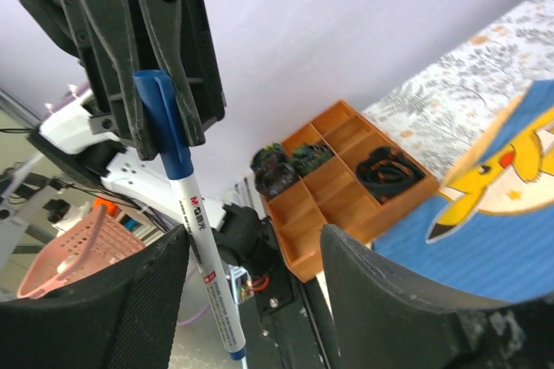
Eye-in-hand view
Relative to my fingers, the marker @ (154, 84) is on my left.
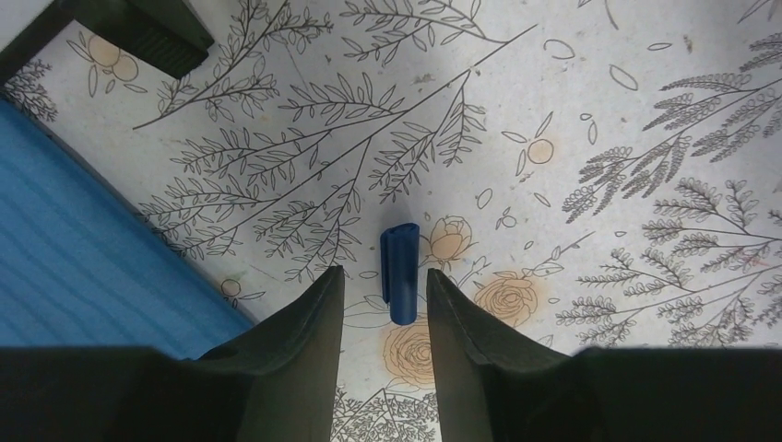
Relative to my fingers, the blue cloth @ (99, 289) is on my left.
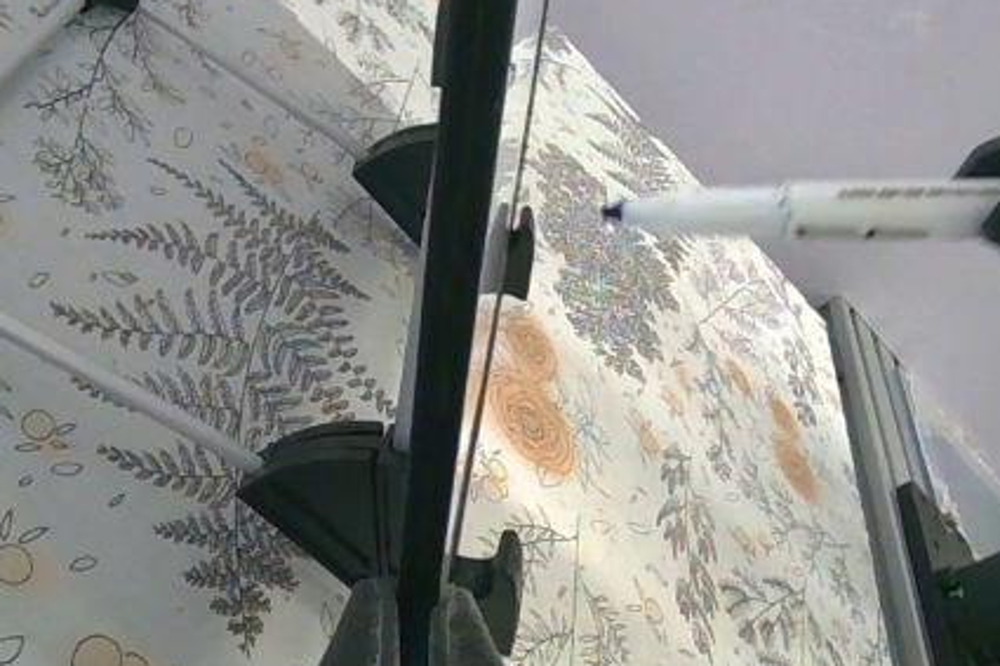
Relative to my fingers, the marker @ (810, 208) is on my right.
